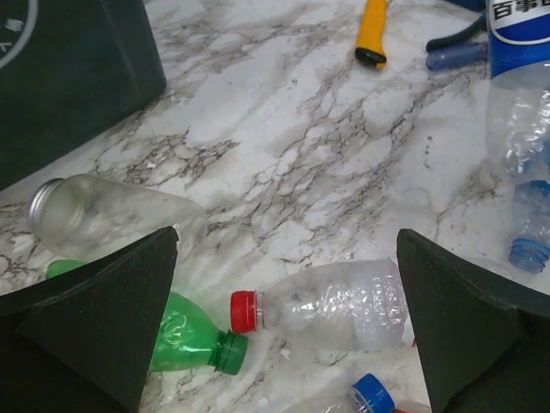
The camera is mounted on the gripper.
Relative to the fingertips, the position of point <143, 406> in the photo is lower.
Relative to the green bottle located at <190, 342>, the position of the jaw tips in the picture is higher.
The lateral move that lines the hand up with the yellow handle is 8.4 centimeters to the right.
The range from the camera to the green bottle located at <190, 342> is 26.8 centimeters.
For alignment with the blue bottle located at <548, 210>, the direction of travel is right.
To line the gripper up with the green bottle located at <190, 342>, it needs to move 7.6 centimeters to the left.
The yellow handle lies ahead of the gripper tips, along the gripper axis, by 31.2 centimeters.
